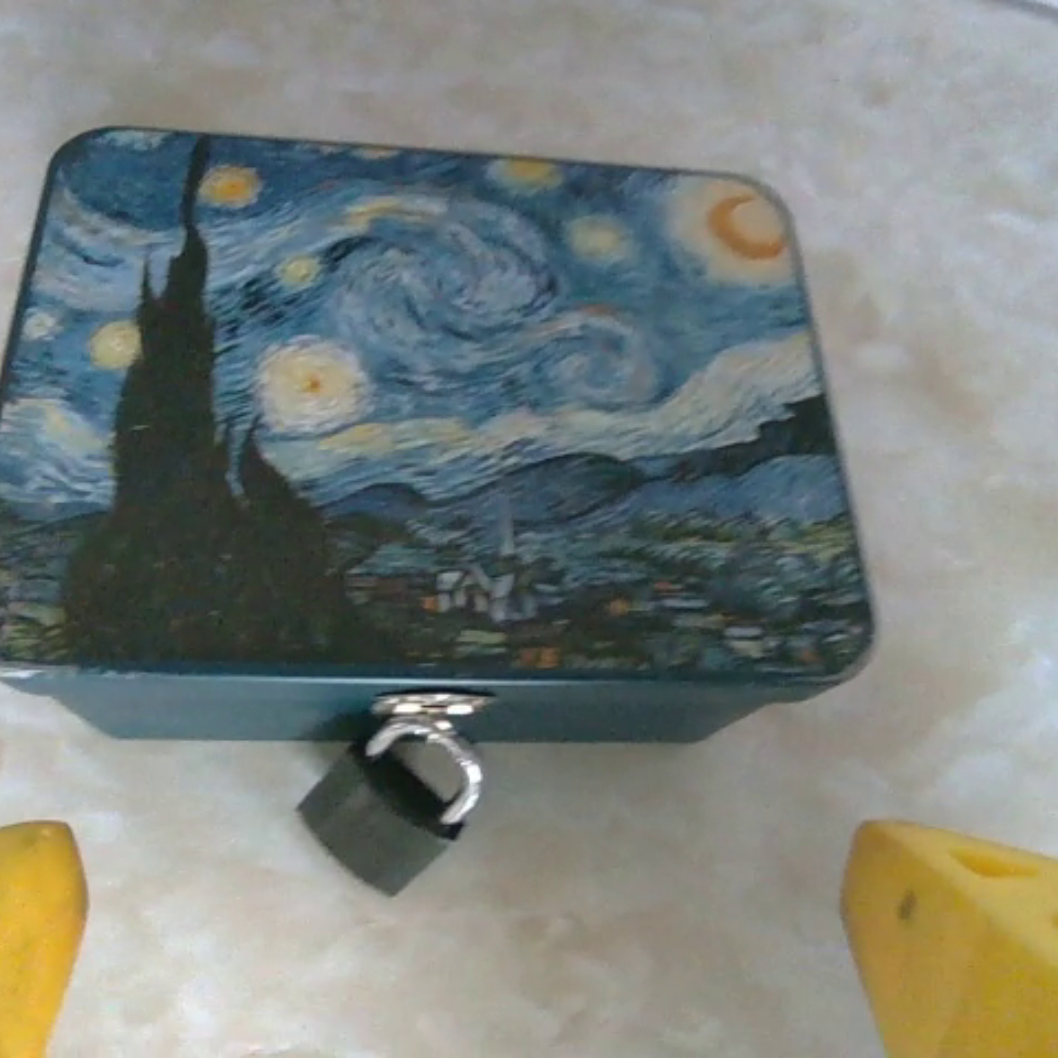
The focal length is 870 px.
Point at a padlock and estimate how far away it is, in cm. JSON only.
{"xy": [384, 825], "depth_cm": 19.1}
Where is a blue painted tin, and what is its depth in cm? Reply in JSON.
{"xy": [360, 424], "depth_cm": 17.4}
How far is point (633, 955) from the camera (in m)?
0.21
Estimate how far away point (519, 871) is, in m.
0.21
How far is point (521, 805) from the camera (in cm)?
22.1
